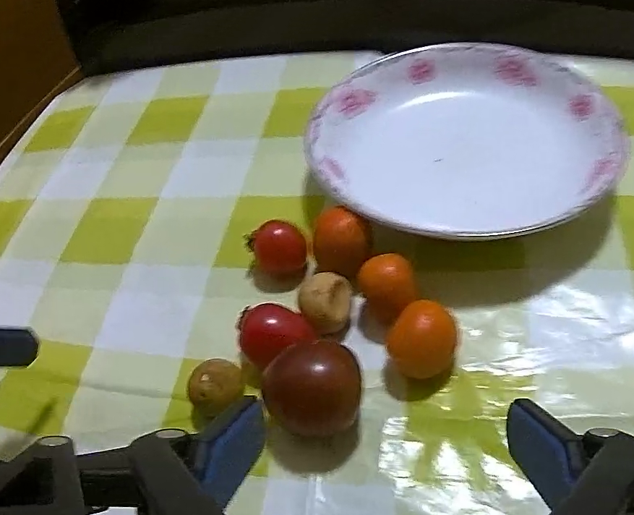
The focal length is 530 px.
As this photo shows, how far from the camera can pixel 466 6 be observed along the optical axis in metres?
0.366

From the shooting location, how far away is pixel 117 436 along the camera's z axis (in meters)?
0.236

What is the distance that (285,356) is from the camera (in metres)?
0.213

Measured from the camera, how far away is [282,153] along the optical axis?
35.2 cm

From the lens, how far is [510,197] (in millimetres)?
282

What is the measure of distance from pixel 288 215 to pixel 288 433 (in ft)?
0.442

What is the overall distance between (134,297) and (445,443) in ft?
0.607

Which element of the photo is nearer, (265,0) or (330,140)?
(330,140)

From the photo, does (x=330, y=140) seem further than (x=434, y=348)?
Yes

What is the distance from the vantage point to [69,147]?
1.328ft

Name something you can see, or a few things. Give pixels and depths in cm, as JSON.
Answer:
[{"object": "large dark purple-red tomato", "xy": [314, 387], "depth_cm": 20.1}]

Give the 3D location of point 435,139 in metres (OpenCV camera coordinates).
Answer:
(0.073, -0.074, 0.324)

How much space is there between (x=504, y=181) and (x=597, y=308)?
94 mm

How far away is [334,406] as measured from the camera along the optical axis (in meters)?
0.201

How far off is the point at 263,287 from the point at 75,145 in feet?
0.781

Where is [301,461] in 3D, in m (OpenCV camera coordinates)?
(-0.008, 0.085, 0.216)

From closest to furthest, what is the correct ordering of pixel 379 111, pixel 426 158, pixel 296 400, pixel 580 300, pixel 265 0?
pixel 296 400 → pixel 580 300 → pixel 426 158 → pixel 379 111 → pixel 265 0

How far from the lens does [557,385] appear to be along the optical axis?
213 mm
